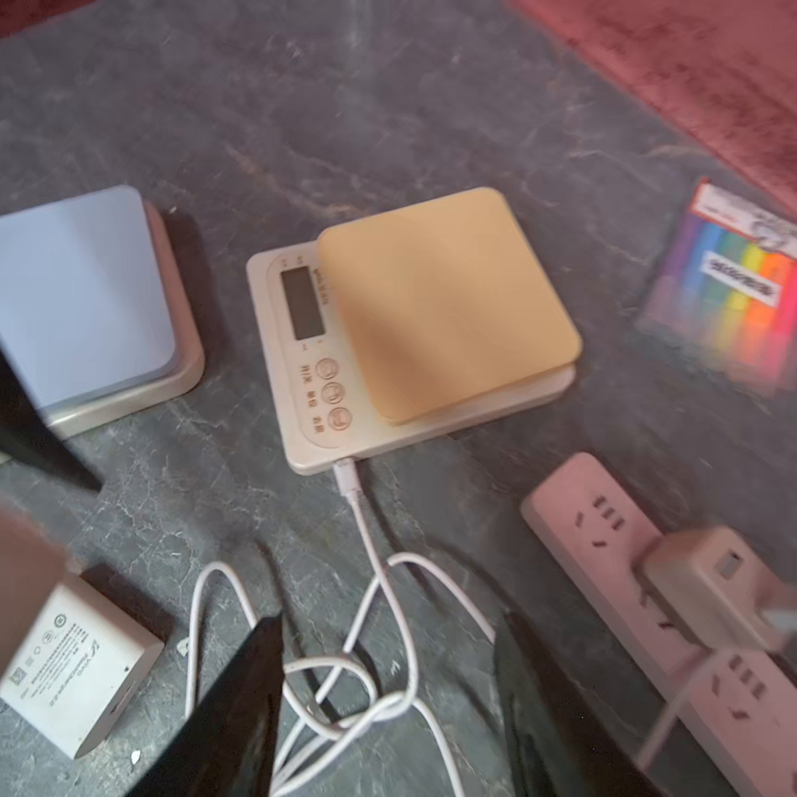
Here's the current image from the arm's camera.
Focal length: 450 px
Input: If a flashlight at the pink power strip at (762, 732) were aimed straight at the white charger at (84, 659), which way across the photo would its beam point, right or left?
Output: left
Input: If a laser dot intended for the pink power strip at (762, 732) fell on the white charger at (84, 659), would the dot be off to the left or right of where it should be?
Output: left
